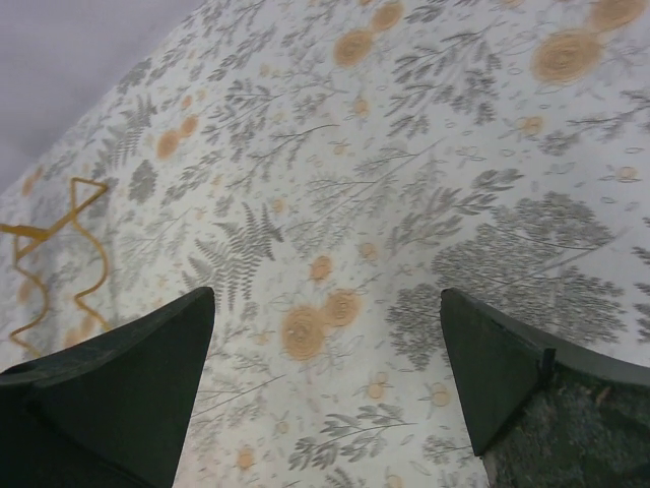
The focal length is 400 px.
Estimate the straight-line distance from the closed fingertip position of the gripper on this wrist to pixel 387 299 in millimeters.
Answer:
160

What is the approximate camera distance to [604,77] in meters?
0.255

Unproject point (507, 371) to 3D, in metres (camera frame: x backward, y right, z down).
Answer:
(-0.094, 0.043, 0.029)

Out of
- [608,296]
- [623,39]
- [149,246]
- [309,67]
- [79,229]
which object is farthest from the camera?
[79,229]

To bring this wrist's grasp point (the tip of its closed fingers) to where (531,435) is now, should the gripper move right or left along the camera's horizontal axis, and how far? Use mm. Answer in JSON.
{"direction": "right", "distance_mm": 44}

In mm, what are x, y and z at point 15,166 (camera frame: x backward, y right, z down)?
(-722, -575, -151)

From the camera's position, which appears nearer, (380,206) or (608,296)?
(608,296)

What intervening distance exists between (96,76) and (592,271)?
2.280 ft

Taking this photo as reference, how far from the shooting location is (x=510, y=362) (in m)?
0.093

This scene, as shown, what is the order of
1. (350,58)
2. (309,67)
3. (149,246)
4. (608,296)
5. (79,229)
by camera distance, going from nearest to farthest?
(608,296), (350,58), (309,67), (149,246), (79,229)

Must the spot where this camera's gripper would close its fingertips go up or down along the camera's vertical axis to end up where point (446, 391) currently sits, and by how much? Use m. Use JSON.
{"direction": "down", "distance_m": 0.078}

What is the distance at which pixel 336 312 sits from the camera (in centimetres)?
32.2

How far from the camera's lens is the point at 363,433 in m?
0.289

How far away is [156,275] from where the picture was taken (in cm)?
45.3

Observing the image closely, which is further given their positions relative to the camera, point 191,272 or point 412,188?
point 191,272

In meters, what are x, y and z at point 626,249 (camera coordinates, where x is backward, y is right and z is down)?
(-0.230, 0.174, 0.001)

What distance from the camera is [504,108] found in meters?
0.285

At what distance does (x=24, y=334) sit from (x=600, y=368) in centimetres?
73.0

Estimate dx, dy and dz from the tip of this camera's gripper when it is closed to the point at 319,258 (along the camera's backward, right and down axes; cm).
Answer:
(-19.2, -0.7, -1.0)

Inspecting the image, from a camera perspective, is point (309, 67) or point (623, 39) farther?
point (309, 67)

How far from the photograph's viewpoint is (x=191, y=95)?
494mm

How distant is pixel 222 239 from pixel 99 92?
413 millimetres

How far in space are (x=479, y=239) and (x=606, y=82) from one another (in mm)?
127

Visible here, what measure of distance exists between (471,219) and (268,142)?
221 millimetres

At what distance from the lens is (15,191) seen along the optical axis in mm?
721

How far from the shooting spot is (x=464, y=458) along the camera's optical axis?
0.824ft

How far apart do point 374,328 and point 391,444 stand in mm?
81
